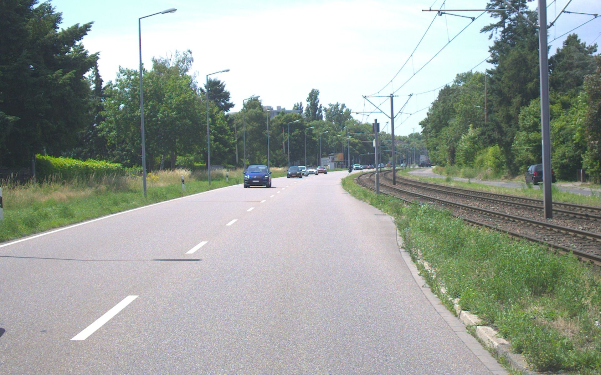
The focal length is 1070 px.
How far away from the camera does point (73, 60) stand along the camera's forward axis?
60692mm

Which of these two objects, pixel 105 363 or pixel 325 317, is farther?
pixel 325 317

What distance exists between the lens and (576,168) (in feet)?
247

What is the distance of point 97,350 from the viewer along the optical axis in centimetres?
901

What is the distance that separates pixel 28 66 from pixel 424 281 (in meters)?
45.0

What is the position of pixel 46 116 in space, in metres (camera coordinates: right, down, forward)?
(-16.25, -4.32, 69.12)

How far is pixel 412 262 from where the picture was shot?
16966 millimetres

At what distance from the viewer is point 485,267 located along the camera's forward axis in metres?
14.4

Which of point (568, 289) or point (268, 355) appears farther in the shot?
point (568, 289)

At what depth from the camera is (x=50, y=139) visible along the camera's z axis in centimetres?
5893

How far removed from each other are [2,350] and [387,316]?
3.99 meters

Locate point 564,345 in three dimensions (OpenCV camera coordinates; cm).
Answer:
(184, 111, 744)

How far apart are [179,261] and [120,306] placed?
5.80 m

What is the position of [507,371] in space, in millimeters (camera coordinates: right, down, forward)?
(1570, 1404, 8057)

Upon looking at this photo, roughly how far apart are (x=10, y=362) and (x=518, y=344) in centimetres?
399

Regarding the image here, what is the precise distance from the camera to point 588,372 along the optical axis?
7.27 metres

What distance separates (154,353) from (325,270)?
7060 mm

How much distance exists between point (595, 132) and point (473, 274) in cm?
5706

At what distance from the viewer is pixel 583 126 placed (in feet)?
222

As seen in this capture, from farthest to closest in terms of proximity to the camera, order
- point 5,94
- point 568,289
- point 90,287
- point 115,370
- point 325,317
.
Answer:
point 5,94 → point 90,287 → point 325,317 → point 568,289 → point 115,370

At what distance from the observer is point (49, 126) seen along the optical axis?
59344 mm

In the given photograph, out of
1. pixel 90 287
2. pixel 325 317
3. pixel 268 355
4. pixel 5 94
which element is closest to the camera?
pixel 268 355

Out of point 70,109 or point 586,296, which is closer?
point 586,296
